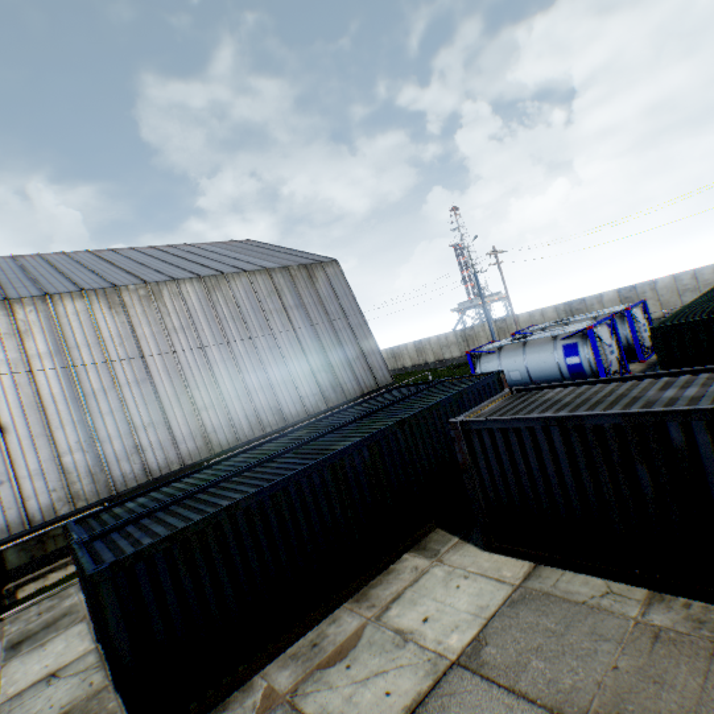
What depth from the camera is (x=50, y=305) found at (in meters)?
19.1

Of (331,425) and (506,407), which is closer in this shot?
(506,407)

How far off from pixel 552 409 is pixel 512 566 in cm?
330

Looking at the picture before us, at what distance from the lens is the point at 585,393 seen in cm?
872

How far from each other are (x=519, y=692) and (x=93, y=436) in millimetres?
18435

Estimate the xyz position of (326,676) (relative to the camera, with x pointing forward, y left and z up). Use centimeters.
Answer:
(723, 51, -538)

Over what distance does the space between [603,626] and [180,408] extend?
61.8 ft

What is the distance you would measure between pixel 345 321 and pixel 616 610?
23218 millimetres

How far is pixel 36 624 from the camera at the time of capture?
1250 centimetres

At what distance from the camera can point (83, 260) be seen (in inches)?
1068

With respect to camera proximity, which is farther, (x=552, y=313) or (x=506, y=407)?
(x=552, y=313)

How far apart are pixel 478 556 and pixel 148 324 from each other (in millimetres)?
18827

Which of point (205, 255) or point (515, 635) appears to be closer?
point (515, 635)

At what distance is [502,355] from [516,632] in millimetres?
17320

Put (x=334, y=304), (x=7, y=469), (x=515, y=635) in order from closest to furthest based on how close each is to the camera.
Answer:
(x=515, y=635) < (x=7, y=469) < (x=334, y=304)

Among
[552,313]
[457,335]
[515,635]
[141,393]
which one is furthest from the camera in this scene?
[457,335]

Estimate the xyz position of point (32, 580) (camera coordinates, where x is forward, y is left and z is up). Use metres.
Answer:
(15.28, 11.63, -7.99)

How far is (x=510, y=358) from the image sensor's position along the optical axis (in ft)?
73.5

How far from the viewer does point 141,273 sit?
24.0 metres

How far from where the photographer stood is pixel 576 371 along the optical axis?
1995cm

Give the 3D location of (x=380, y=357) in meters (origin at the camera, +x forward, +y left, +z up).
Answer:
(29.09, -1.64, 0.01)

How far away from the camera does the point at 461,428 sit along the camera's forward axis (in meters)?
9.16

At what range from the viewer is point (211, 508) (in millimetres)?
8443
